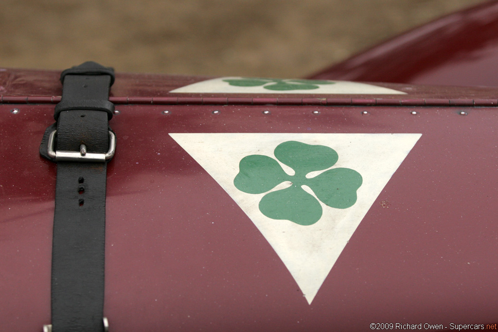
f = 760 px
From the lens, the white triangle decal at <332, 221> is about 58.5 centimetres away.
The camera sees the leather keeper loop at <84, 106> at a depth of 61.5 centimetres.
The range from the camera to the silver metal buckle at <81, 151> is 58.9 centimetres.
